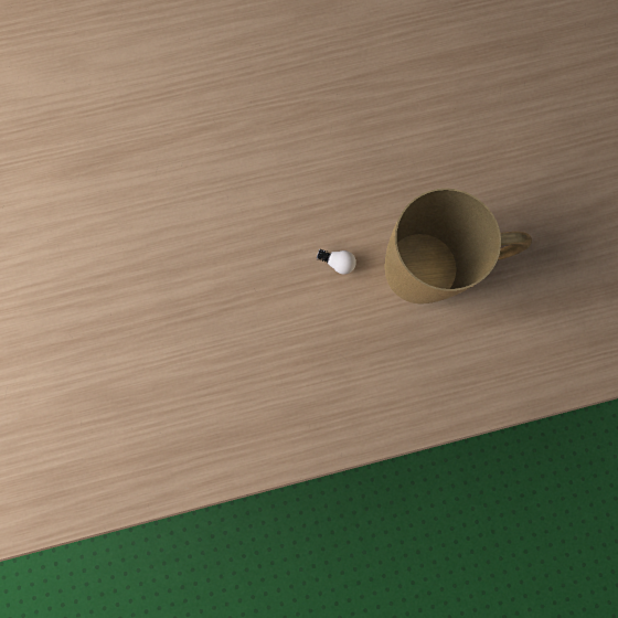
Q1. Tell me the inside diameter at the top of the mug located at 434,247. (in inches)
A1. 3.0

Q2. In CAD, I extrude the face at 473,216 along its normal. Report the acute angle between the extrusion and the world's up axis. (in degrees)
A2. 88

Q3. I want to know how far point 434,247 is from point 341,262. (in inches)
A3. 3.5

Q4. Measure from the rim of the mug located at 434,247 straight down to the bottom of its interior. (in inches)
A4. 3.6

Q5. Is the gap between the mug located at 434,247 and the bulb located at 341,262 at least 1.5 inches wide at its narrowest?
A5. nope

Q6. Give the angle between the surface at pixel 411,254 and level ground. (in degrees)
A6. 0

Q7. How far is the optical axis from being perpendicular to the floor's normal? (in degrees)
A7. 81

